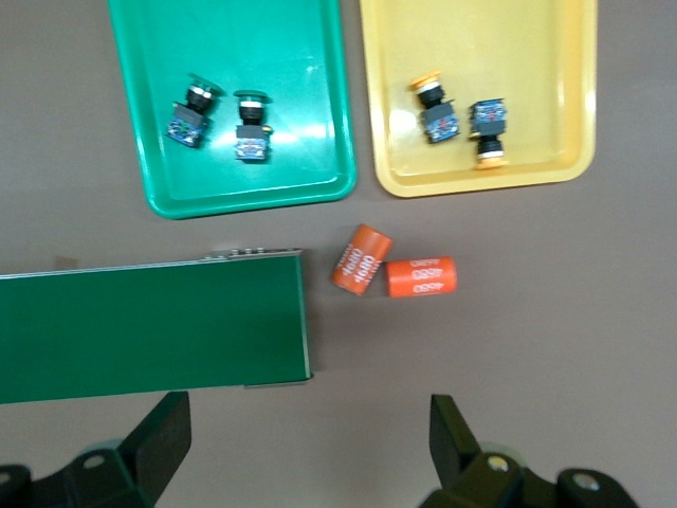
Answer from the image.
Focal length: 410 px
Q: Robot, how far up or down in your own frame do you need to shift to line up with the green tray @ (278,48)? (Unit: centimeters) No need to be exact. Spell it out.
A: up: twenty-seven centimetres
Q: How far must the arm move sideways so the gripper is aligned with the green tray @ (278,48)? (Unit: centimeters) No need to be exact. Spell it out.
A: left: six centimetres
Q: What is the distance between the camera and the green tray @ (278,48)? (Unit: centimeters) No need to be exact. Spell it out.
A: forty-eight centimetres
